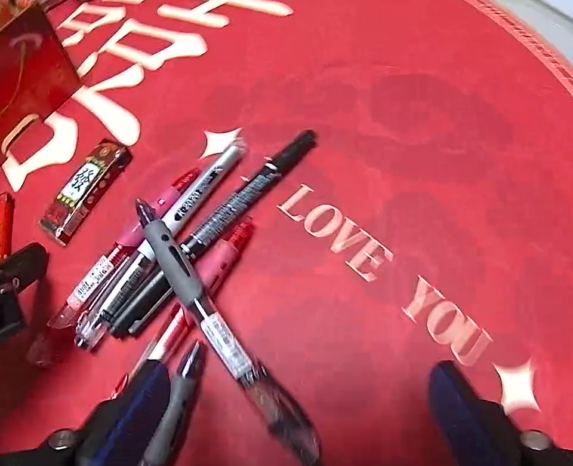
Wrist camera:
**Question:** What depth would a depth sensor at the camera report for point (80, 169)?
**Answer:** roughly 7.6 inches

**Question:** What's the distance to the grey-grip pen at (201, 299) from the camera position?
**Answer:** roughly 5.8 inches

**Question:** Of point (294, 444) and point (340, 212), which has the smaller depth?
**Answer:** point (294, 444)

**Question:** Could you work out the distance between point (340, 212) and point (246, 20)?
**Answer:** roughly 7.9 inches

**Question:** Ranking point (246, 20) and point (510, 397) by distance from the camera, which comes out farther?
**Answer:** point (246, 20)

